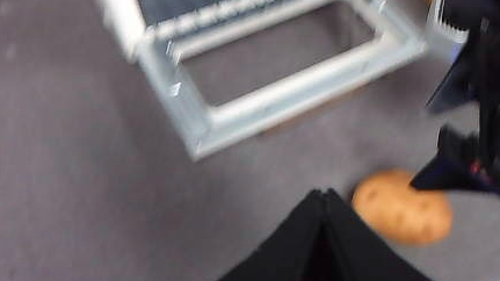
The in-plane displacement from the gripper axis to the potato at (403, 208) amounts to 7.6cm right and 19.9cm down.
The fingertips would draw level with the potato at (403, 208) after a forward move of 32.5cm.
